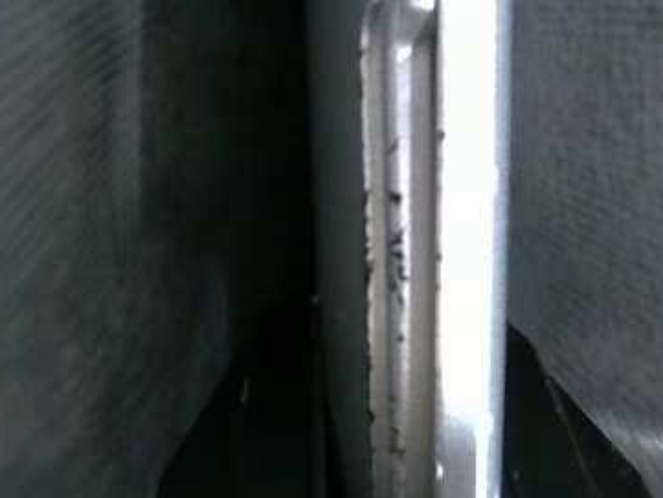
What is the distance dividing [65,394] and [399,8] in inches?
2.00

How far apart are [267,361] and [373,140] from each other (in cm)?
2.7

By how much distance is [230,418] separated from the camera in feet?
0.224

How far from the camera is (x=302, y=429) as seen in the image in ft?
0.220

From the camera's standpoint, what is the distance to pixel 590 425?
7.1cm

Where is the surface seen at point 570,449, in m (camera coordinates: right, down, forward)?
(0.022, 0.019, 0.068)

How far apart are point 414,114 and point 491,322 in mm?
17

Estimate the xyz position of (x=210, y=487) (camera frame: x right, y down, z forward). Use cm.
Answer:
(-1.1, 2.1, 6.3)

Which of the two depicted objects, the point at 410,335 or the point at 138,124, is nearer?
the point at 410,335

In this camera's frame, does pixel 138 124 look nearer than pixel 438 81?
No

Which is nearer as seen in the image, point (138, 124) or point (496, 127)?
point (496, 127)

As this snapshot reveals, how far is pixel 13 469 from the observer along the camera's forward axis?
7.0cm

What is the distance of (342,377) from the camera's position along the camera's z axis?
0.223 ft

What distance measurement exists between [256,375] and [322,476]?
13mm

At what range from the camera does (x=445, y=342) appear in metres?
0.057

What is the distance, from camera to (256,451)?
0.065m

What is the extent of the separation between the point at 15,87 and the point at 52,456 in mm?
38

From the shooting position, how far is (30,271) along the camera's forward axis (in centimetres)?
6.7

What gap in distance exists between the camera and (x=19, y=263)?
0.217ft

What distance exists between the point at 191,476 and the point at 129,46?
4.4 cm

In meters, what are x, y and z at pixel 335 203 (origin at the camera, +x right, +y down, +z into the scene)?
(0.000, -0.004, 0.068)
